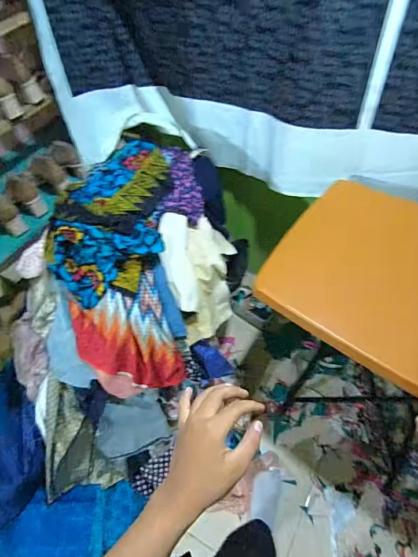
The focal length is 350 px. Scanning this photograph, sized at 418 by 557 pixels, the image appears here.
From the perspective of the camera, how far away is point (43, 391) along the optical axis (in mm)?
1055

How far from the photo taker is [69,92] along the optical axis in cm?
110.3

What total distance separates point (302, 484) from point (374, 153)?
43.59 inches

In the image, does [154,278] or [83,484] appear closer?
[154,278]

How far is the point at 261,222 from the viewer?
1560mm

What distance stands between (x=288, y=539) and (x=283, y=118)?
1.270 meters

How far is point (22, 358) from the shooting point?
3.614 ft

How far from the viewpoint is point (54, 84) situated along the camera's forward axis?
1060mm

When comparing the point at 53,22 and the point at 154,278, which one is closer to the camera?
the point at 154,278

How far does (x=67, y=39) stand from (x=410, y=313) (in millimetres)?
1340

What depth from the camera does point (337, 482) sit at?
1.195 metres

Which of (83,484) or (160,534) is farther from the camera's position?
(83,484)

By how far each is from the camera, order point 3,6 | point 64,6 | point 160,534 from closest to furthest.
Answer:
point 160,534, point 64,6, point 3,6

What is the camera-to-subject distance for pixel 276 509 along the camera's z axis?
3.628 feet

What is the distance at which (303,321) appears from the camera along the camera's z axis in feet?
2.771

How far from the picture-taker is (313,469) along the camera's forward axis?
4.076 ft

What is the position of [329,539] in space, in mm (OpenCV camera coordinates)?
(373, 809, 1095)

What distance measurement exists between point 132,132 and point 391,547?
5.385 feet

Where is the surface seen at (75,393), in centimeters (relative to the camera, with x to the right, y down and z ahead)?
(-37.8, 32.5, 99.9)

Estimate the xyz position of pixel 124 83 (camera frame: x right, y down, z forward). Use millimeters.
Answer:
(-288, -668, 1207)

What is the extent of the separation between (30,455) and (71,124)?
1.071 metres

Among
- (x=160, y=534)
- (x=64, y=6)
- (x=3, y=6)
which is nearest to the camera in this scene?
(x=160, y=534)

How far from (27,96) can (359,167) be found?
1011mm
